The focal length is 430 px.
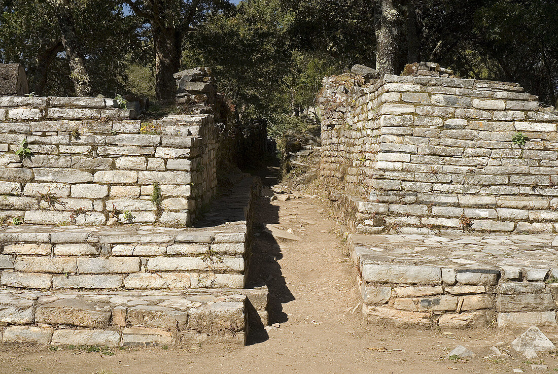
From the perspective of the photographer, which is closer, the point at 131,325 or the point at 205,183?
the point at 131,325

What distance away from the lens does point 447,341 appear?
181 inches

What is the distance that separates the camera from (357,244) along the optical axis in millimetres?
5734

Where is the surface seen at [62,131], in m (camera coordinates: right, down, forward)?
(-2.75, -0.70, 5.41)

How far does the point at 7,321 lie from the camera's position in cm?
430

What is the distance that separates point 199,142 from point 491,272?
4.06 meters

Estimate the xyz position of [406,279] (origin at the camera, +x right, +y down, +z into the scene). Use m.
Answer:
(1.43, 1.04, 4.80)

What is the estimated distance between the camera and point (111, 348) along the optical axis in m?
4.29

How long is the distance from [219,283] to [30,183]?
106 inches

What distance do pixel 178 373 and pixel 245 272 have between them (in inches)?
64.1

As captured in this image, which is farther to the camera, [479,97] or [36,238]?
[479,97]

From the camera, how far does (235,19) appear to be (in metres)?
23.6

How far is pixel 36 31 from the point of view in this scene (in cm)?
1455

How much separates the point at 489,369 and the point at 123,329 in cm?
358

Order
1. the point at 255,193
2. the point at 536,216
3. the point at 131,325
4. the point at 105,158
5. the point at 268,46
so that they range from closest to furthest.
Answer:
the point at 131,325 < the point at 105,158 < the point at 536,216 < the point at 255,193 < the point at 268,46

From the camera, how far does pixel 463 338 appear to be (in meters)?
4.66

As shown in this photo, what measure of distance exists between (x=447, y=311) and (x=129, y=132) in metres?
4.36

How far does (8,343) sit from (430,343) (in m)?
4.34

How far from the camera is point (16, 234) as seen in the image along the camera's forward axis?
4.77 meters

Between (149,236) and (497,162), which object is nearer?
(149,236)

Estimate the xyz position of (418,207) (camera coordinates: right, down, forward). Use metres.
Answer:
(2.05, 0.30, 6.29)

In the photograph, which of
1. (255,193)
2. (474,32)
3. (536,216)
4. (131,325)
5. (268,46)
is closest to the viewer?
(131,325)

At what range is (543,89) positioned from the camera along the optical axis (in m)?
16.1
